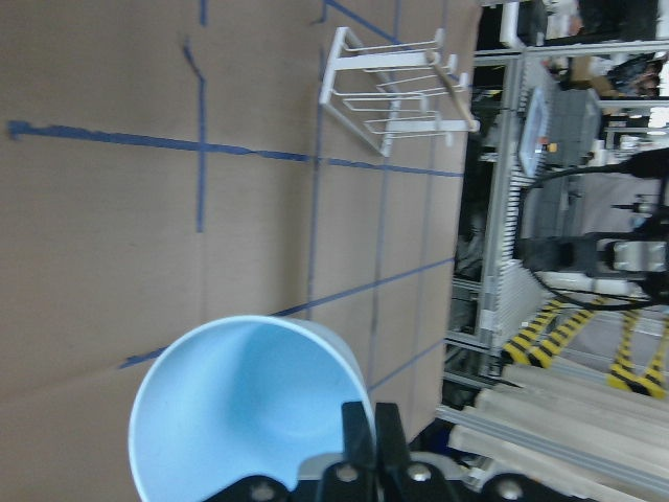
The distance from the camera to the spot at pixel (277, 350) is 217 millimetres.
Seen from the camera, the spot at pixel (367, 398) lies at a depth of 153 millimetres.
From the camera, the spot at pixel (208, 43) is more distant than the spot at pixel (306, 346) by 339 millimetres.
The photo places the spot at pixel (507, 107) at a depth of 1826 millimetres.
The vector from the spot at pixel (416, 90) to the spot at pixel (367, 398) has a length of 974 millimetres.
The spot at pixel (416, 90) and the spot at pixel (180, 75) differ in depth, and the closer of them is the spot at pixel (180, 75).
